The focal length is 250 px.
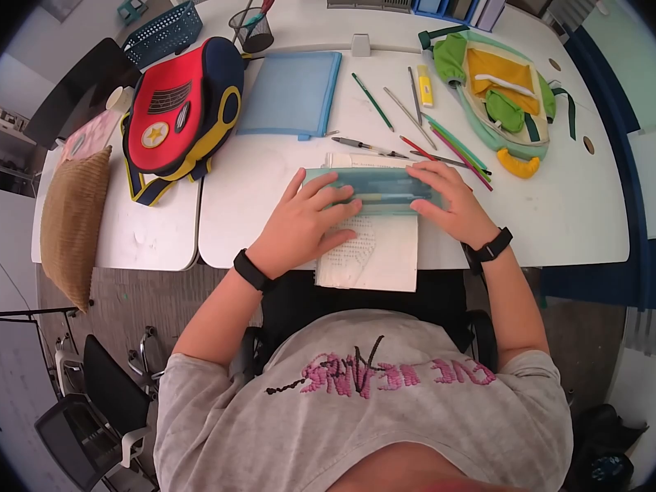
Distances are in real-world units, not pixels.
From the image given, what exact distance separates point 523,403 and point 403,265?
261 mm

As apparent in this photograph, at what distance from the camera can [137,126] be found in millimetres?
368

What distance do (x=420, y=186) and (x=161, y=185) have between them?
49.4cm

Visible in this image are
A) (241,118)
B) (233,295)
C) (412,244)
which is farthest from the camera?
(241,118)

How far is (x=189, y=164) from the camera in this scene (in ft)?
1.342

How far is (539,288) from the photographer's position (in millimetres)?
1048

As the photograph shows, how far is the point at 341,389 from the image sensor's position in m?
0.255

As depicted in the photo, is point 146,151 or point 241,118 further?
point 241,118

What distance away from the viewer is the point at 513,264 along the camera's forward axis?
12.04 inches

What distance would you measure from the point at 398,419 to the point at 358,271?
21.6 cm

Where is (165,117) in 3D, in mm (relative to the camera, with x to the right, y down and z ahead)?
(-328, -260, 381)

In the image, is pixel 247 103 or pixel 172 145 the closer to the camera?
pixel 172 145

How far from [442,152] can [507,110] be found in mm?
200

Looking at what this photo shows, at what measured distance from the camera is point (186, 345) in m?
0.316

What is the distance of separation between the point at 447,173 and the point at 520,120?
0.293 meters

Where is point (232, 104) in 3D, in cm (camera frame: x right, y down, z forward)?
(-18.4, -27.0, 40.2)

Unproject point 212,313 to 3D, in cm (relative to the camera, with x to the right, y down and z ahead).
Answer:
(-16.3, 9.4, 31.9)

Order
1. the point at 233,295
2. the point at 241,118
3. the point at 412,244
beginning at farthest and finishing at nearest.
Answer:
the point at 241,118
the point at 412,244
the point at 233,295

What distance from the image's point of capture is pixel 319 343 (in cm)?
35.3

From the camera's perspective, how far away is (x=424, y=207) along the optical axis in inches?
13.21

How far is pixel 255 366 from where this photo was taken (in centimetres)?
46.4

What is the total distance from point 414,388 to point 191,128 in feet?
1.655
